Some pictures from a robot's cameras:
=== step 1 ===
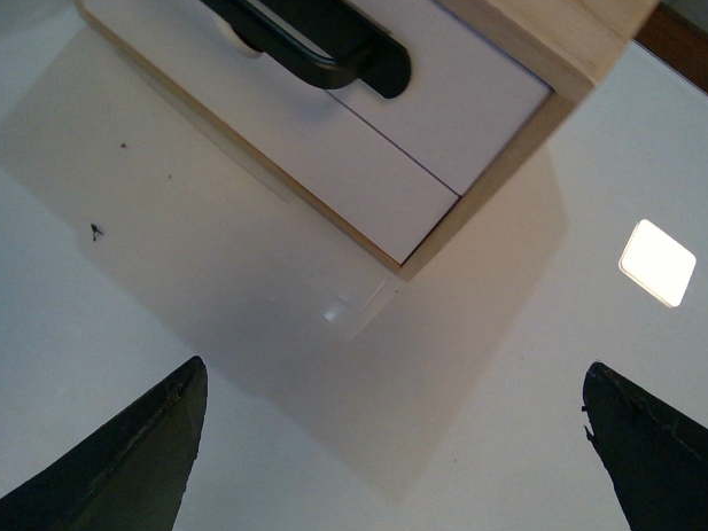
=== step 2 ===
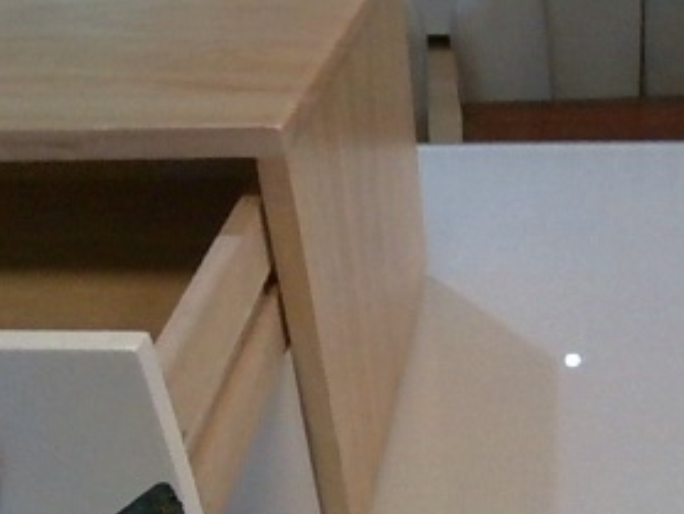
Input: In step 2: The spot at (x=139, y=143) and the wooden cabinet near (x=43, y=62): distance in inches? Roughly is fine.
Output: 4 inches
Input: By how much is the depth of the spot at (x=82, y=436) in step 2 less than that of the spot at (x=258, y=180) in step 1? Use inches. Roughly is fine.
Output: 3 inches
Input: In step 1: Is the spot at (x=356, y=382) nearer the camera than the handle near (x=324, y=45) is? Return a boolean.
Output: false
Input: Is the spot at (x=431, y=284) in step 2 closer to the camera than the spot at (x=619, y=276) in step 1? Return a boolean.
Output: false
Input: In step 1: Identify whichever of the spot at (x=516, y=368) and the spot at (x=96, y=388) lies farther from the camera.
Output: the spot at (x=516, y=368)
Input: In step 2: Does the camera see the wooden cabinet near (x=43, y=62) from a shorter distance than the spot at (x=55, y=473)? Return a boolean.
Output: false
